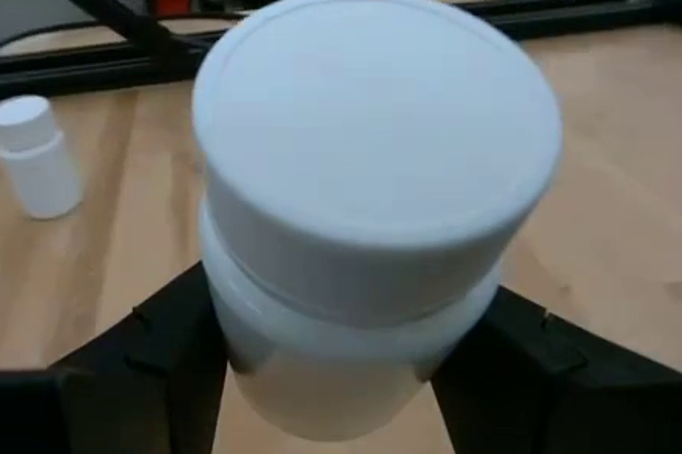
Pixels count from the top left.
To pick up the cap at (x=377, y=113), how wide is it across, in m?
0.040
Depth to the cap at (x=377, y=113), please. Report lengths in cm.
5.6
